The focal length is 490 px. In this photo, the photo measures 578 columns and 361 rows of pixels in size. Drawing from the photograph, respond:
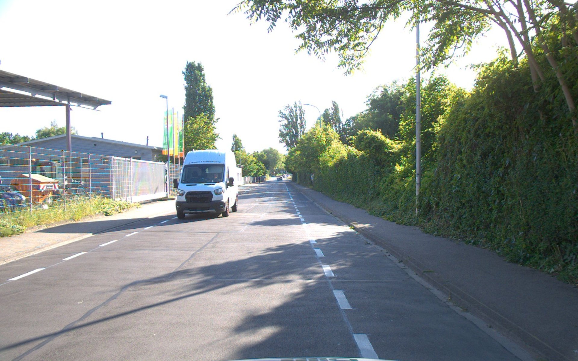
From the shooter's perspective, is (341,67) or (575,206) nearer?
(575,206)

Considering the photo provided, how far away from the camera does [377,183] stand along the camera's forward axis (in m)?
22.2

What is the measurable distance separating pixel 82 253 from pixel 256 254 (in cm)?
411

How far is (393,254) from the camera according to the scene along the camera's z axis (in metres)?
10.1

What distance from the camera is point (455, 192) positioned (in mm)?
11333

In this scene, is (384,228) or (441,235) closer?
(441,235)

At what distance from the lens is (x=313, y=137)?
168ft

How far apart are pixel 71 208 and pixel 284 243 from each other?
1123cm

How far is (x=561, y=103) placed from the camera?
7266mm

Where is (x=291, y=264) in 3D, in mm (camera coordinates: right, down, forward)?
(-45, 1517, 8923)

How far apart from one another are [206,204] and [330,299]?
44.0 feet

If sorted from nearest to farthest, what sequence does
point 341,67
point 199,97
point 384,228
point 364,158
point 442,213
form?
1. point 341,67
2. point 442,213
3. point 384,228
4. point 364,158
5. point 199,97

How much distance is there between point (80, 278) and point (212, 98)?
1967 inches

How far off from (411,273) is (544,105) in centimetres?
336

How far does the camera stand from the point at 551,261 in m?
7.43

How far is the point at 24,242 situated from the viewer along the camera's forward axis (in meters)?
13.6

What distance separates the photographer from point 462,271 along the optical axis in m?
7.72

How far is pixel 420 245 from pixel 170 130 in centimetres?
3343

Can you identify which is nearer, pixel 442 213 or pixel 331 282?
pixel 331 282

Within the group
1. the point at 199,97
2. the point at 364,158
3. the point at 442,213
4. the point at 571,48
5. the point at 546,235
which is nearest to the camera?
the point at 571,48

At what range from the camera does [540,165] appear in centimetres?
779

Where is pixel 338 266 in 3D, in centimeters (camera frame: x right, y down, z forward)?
(79, 152, 866)

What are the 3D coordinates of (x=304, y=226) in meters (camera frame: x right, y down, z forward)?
(0.34, 1.52, 15.70)
